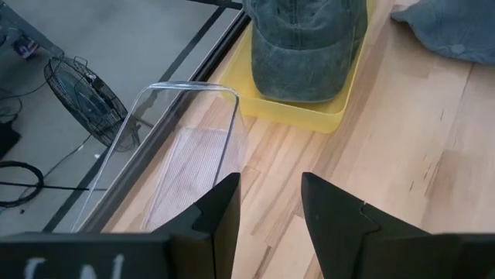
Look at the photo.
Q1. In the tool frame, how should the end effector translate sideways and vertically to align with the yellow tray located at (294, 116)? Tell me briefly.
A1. The gripper should go 2.1in right and 1.3in down.

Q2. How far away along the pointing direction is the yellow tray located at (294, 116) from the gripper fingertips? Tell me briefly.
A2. 10.0in or so.

